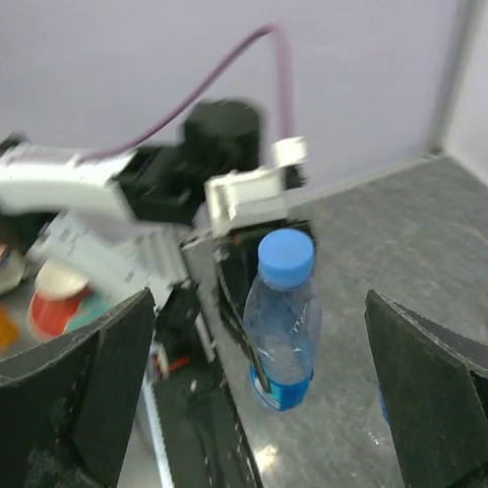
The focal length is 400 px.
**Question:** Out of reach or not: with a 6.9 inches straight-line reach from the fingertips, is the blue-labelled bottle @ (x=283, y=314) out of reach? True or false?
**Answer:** False.

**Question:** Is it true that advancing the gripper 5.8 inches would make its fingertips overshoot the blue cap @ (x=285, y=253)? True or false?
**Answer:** True.

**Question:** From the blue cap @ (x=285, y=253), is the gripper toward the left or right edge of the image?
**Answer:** Left.

